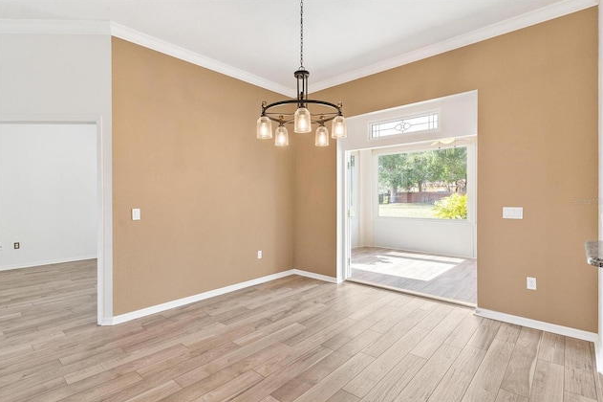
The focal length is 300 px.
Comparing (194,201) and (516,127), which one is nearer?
(516,127)

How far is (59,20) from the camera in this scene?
3.07 metres

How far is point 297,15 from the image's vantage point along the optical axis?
301 cm

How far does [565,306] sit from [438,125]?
2328 mm

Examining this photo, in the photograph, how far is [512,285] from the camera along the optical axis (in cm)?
319

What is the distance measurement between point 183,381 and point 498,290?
325 centimetres

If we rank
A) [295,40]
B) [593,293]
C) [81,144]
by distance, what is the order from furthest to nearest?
[81,144] → [295,40] → [593,293]

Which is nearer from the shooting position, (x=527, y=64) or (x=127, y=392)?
(x=127, y=392)

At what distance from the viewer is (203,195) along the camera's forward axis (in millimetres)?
3994

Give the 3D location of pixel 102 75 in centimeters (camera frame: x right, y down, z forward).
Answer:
(-214, -136, 320)

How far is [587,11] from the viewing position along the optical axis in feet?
9.11

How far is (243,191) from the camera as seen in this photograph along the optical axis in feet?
14.7

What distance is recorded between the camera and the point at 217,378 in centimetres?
227

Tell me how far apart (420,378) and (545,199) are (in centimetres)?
219

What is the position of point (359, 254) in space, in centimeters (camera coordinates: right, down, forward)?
(139, 126, 706)

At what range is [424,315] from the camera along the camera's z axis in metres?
3.41

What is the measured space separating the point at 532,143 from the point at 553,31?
1.10 meters

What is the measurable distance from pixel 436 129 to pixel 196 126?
3118 millimetres

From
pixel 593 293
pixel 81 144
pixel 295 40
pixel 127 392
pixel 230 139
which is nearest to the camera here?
pixel 127 392

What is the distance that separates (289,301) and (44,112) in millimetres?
3471

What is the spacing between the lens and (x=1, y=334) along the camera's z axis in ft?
9.86

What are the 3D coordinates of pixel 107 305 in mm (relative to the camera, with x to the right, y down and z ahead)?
(-2086, 1125, 3186)

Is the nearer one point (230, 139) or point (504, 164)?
point (504, 164)
